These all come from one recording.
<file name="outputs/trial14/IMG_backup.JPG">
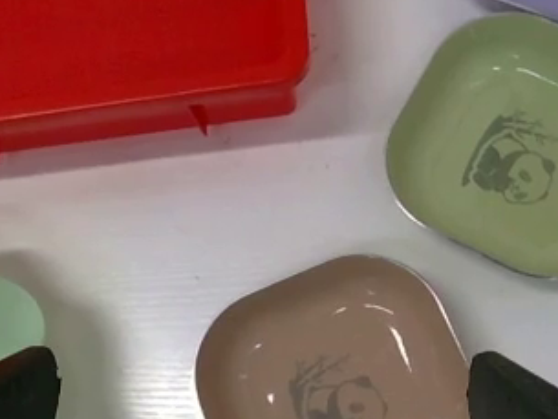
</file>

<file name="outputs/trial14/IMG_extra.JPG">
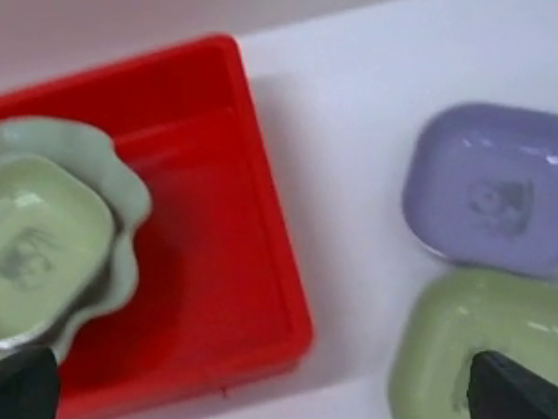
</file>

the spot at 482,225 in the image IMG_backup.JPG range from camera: 421 mm
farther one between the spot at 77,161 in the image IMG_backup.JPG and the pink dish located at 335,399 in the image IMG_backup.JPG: The spot at 77,161 in the image IMG_backup.JPG
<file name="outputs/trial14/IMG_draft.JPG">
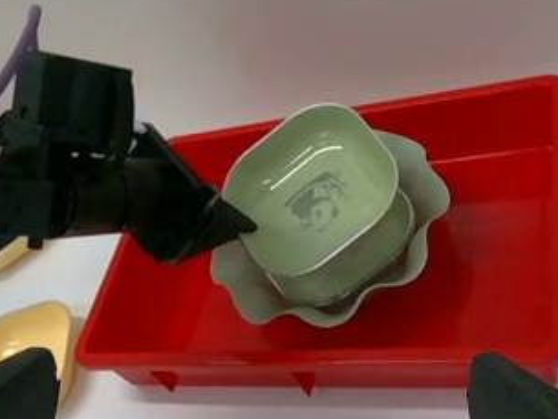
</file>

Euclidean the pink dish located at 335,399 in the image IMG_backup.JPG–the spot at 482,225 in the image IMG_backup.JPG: 133 mm
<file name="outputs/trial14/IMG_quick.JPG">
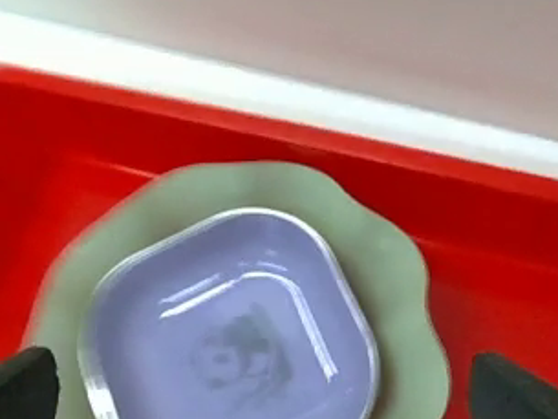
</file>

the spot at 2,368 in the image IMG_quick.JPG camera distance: 126 mm
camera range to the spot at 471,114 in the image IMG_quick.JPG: 467 mm
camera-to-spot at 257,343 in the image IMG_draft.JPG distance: 677 mm
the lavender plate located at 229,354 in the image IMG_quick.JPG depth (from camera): 401 mm
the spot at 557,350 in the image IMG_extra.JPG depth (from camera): 500 mm
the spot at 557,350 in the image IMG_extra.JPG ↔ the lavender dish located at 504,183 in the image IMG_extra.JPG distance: 145 mm
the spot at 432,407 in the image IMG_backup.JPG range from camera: 394 mm
